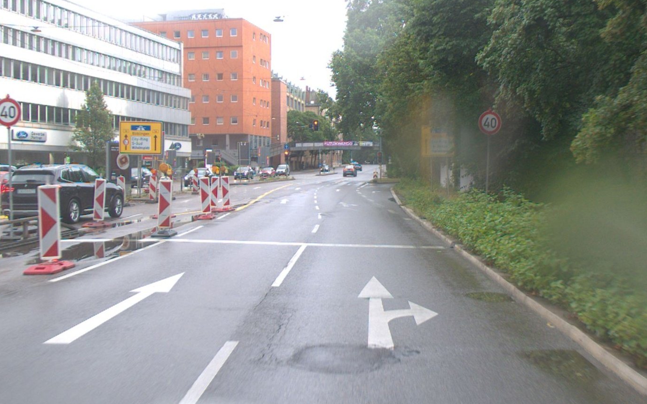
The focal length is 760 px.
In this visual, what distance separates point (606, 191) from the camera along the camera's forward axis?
2537 cm

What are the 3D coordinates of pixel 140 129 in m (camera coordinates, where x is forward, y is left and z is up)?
(37.17, 8.77, 3.34)

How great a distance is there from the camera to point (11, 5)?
74.2 metres

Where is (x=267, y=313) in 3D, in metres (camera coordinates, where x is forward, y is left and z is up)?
(8.50, 0.62, -1.17)

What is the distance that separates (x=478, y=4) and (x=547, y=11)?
10.1 metres

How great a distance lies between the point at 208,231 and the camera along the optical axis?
777 inches

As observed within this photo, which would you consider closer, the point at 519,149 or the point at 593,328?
the point at 593,328

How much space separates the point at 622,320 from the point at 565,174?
21430 mm

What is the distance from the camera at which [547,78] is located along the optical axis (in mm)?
15791

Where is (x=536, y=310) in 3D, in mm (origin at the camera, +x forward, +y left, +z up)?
(8878, -2512, -1224)

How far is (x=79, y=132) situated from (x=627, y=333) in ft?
248

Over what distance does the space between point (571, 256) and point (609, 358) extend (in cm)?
270

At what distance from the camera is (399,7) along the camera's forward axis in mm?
42495

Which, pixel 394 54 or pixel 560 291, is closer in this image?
pixel 560 291

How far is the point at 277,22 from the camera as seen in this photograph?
4086 centimetres

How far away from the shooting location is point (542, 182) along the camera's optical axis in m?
25.2

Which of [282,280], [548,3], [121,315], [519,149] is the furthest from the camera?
[519,149]

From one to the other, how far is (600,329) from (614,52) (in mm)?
8428

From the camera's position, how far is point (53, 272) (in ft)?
38.3

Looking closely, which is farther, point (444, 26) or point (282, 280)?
point (444, 26)

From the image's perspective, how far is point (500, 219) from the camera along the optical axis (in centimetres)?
1265

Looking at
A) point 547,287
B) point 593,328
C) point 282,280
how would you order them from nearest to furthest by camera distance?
point 593,328 → point 547,287 → point 282,280

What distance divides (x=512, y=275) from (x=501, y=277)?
16 cm
